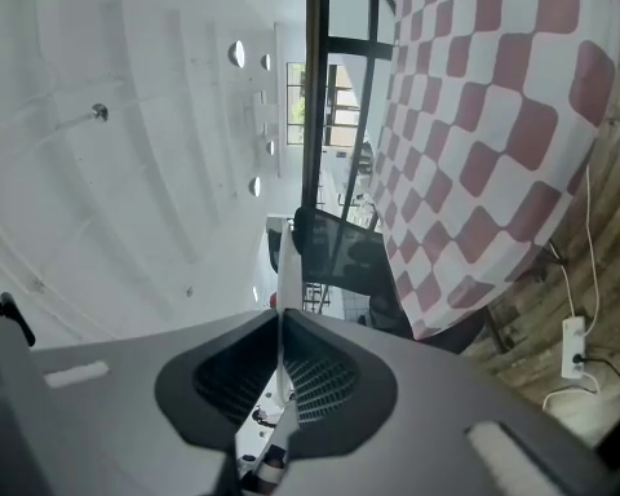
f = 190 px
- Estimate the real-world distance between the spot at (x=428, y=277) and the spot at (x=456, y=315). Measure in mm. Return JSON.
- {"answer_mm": 109}
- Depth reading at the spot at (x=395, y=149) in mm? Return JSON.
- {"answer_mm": 579}
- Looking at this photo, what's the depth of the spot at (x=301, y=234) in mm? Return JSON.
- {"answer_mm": 991}
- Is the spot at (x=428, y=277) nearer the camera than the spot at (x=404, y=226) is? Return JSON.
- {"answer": true}
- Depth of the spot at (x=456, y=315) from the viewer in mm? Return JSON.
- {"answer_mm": 386}
